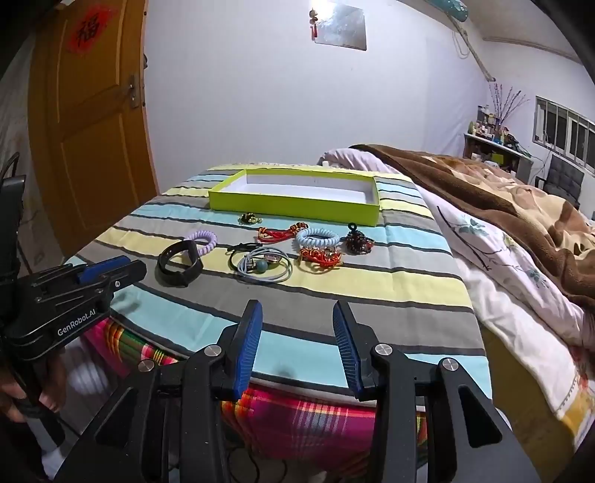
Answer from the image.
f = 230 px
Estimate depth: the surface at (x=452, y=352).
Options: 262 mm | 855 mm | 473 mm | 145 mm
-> 145 mm
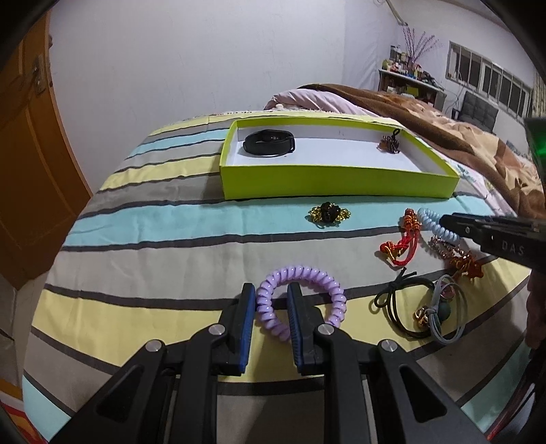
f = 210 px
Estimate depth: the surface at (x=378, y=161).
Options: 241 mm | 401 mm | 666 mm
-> 241 mm
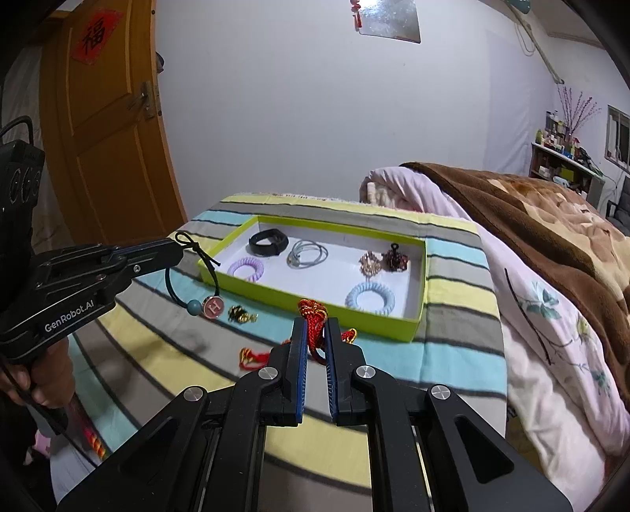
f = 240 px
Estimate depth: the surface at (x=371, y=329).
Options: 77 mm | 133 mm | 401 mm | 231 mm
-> 231 mm
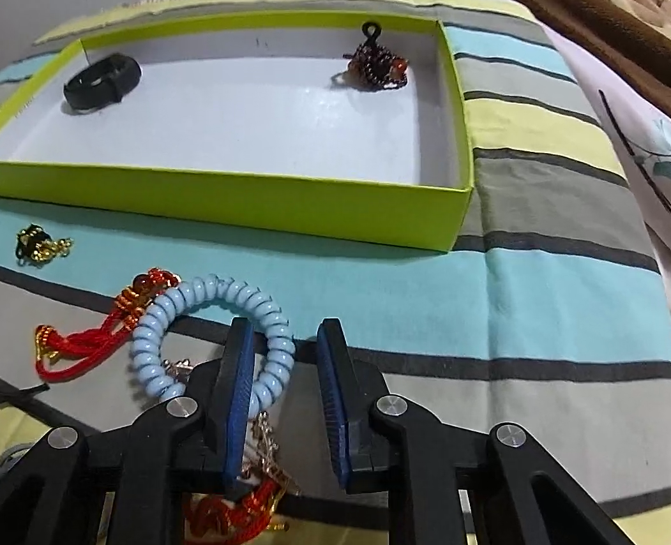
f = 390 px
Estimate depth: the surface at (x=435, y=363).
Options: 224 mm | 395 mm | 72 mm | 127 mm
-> 127 mm
